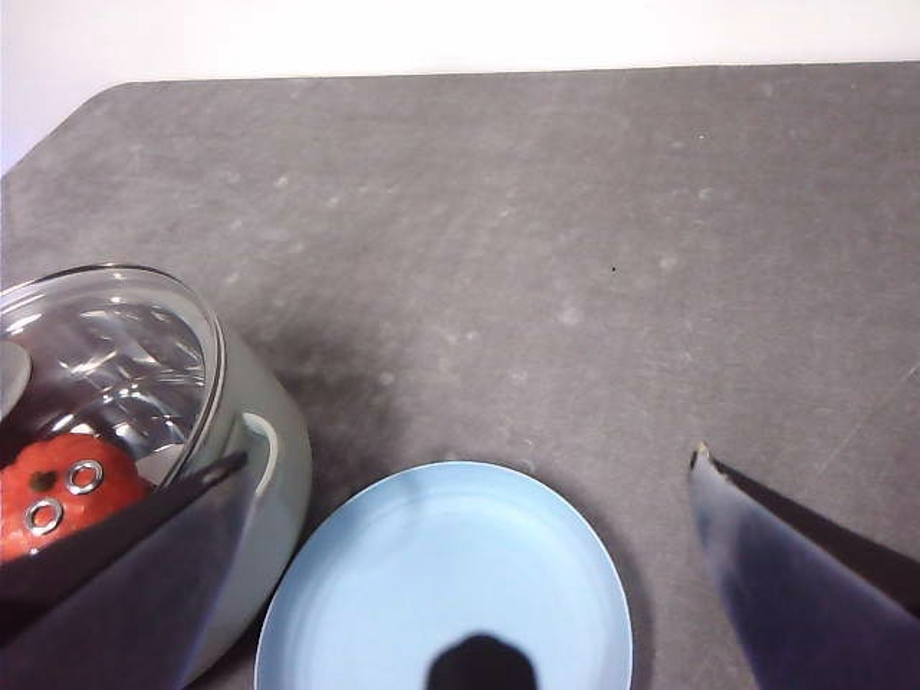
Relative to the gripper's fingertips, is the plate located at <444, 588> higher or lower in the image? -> lower
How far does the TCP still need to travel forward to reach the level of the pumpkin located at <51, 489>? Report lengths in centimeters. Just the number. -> 17.8
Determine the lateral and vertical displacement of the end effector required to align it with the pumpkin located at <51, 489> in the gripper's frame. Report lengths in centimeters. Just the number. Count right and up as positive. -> [-22.2, -12.4]
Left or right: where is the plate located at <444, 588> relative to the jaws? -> left
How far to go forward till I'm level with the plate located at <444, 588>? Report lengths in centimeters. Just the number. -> 18.5
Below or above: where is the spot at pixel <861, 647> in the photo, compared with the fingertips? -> below
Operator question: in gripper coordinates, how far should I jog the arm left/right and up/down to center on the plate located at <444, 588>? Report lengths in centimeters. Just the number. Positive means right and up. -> [-1.5, -19.8]
